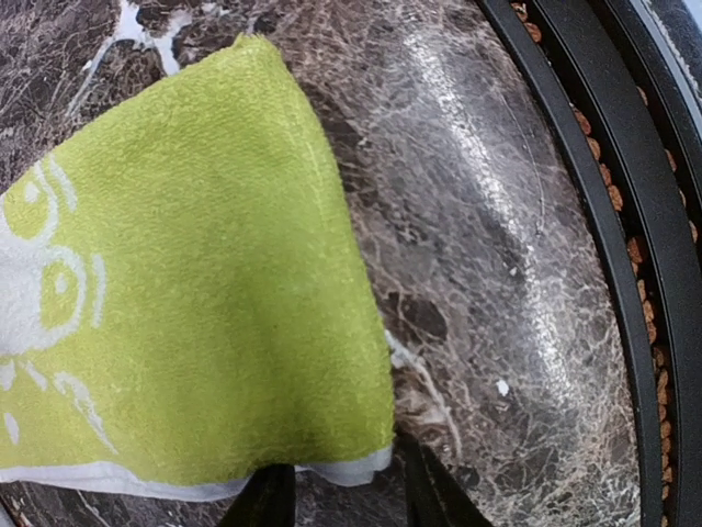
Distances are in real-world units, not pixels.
Question: Tell me the distance between point (568, 283) and point (555, 327).
Answer: 0.5 inches

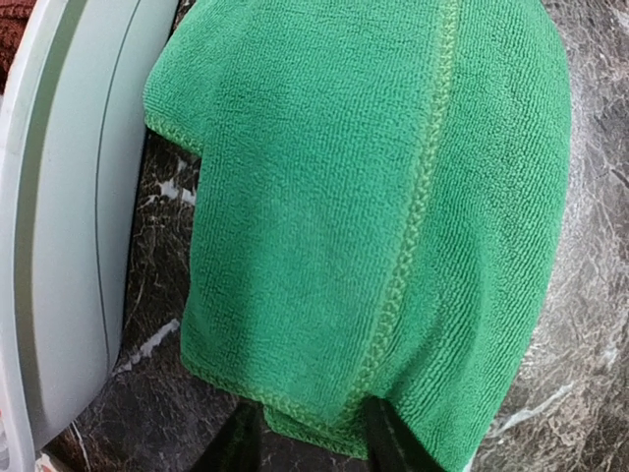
Question: Tell me the distance between point (513, 341) and point (171, 361).
[A] 2.9 inches
[B] 5.4 inches
Answer: B

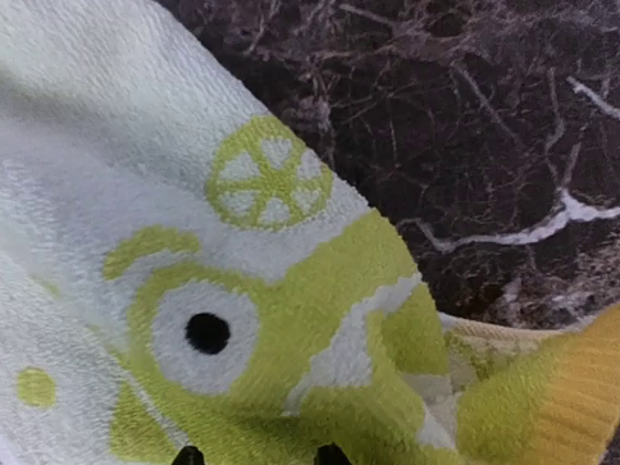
Question: Tell me the distance between point (138, 235) and point (443, 356).
[A] 0.7 inches
[B] 3.4 inches
[C] 2.0 inches
[D] 1.2 inches
Answer: B

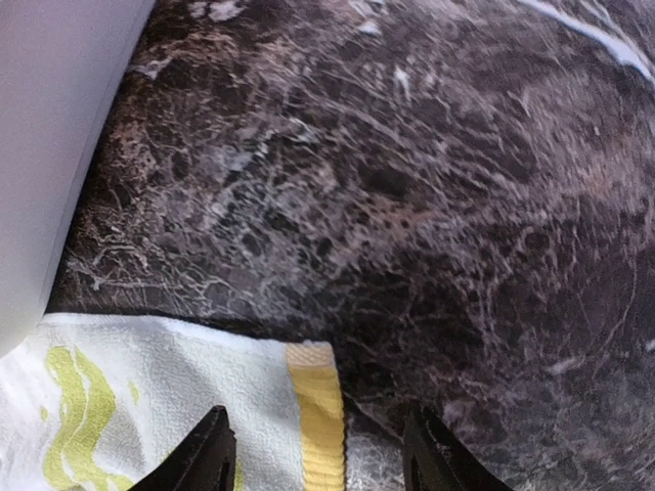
Question: Tell me the distance between point (497, 292) and point (564, 292).
[A] 5.6 inches
[B] 3.0 inches
[C] 0.9 inches
[D] 1.6 inches
Answer: C

